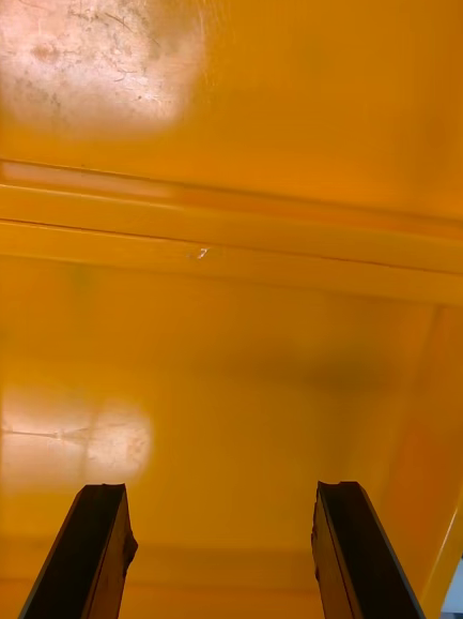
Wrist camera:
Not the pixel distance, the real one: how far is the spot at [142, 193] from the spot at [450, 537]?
260 millimetres

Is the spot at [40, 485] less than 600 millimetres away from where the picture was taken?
yes

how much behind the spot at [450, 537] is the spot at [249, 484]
60 millimetres

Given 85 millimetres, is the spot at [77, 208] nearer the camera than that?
no

